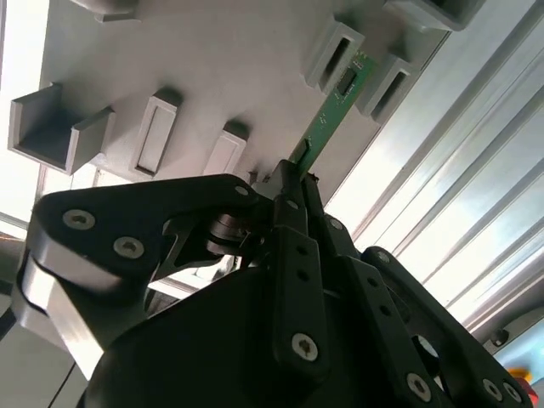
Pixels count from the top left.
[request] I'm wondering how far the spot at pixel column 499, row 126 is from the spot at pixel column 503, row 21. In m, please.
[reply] 0.06 meters
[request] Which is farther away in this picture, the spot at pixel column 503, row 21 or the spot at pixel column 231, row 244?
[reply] the spot at pixel column 503, row 21
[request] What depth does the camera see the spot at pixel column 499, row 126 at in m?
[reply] 0.22 meters
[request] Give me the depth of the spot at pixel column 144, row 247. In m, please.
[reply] 0.08 meters
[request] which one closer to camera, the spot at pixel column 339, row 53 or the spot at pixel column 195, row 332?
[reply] the spot at pixel column 195, row 332
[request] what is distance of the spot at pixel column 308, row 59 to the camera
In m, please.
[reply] 0.20 meters
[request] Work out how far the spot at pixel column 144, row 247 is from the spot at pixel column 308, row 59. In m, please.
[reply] 0.16 meters
